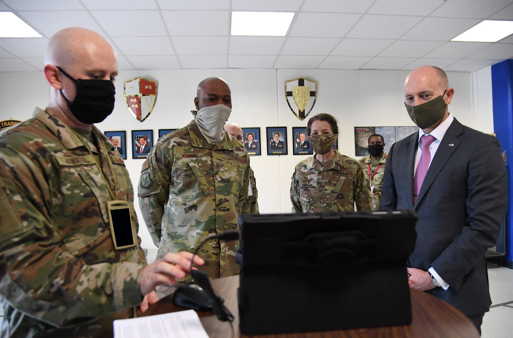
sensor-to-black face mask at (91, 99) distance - 91 cm
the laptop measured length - 30 cm
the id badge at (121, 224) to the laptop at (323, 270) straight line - 52 cm
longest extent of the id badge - 12 cm
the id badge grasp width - 6 cm
